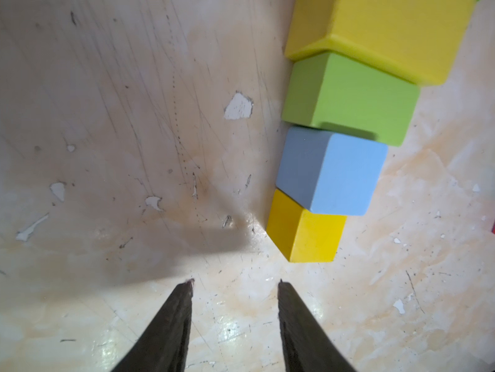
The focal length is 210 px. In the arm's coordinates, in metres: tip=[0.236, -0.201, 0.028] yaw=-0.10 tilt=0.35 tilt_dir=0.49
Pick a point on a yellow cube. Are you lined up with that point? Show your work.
Yellow cube: at (306, 234)
Where the gripper would land: (221, 268)
Gap right in the picture ≈ 0.031 m
Gap up in the picture ≈ 0.028 m
Picture right, in the arm's axes = (cos(yaw), sin(yaw)) = (cos(-0.10), sin(-0.10)) = (0.995, -0.100)
Picture up, in the arm's axes = (-sin(yaw), cos(yaw)) = (0.100, 0.995)
Move = gap right × picture right + gap up × picture up = 0.031 × (0.995, -0.100) + 0.028 × (0.100, 0.995) = (0.034, 0.025) m
Goal = tip + move = (0.236, -0.201) + (0.034, 0.025) = (0.270, -0.176) m
Distance to move = √(0.034² + 0.025²) = 0.042 m
Lined up (within 0.02 m)? 0.042 ≥ 0.02, so no
